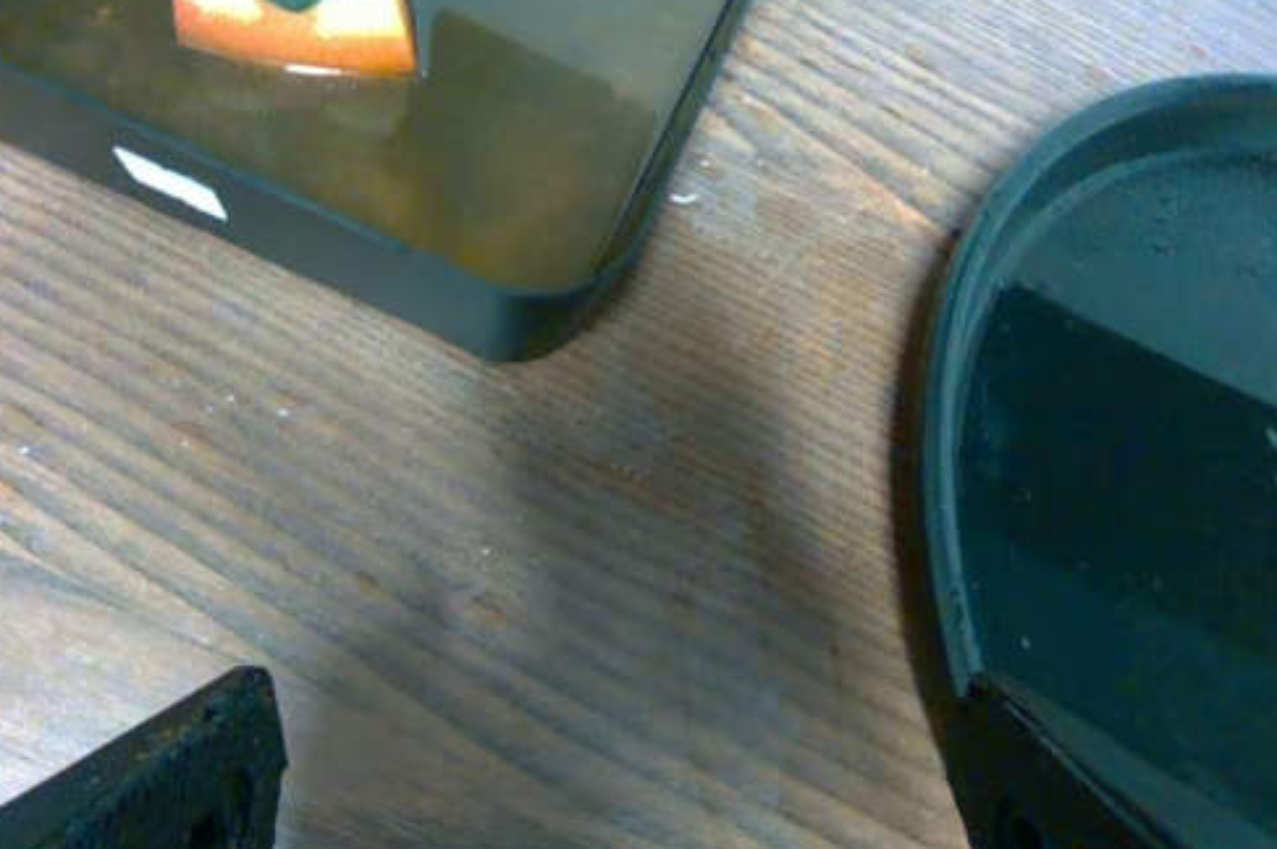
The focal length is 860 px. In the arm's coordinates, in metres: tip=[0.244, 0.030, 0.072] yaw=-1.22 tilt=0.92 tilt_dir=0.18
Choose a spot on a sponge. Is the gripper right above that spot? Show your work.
Sponge: at (292, 6)
Spot straight below the gripper: (518, 762)
Offset right in the picture ≈ -0.067 m
Offset up in the picture ≈ 0.166 m
Picture right, in the arm's axes = (cos(yaw), sin(yaw)) = (cos(-1.22), sin(-1.22)) = (0.344, -0.939)
Picture up, in the arm's axes = (-sin(yaw), cos(yaw)) = (0.939, 0.344)
Move = offset right × picture right + offset up × picture up = -0.067 × (0.344, -0.939) + 0.166 × (0.939, 0.344) = (0.133, 0.120) m
Target = tip + move = (0.244, 0.030) + (0.133, 0.120) = (0.377, 0.150) m
Length of the move = √(0.133² + 0.120²) = 0.179 m
Lined up (within 0.02 m)? 0.179 ≥ 0.02, so no
